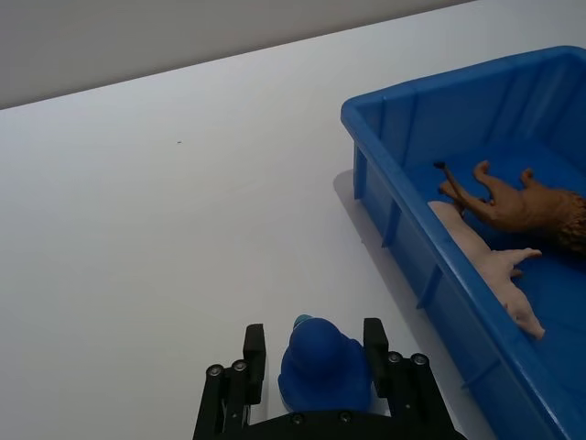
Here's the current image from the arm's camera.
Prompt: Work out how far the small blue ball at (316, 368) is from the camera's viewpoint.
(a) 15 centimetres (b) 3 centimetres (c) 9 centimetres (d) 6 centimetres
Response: a

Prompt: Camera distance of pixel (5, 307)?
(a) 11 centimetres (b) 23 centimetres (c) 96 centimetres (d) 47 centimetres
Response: b

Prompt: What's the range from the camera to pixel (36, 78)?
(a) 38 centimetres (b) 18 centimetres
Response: a

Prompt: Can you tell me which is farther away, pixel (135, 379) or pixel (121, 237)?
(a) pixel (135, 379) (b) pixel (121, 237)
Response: b

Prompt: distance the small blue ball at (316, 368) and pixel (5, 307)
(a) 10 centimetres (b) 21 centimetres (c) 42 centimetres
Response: b

